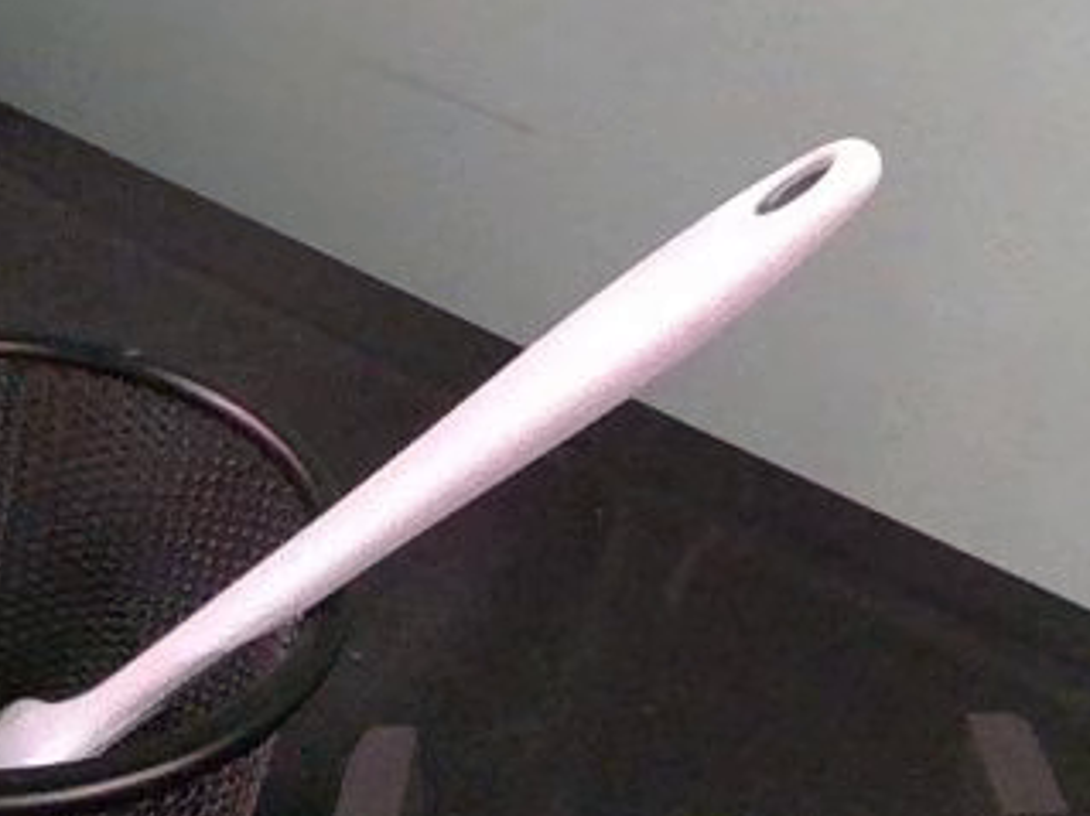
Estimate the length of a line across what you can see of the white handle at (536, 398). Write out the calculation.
Physical span ≈ 12.9 cm
Opposite edges: (75, 728), (876, 157)
Apparent span = √((876 - 75)² + (728 - 157)²) = 984 px
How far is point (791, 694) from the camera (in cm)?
34.8
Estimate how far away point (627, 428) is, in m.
0.42
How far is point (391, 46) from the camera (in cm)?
77.3
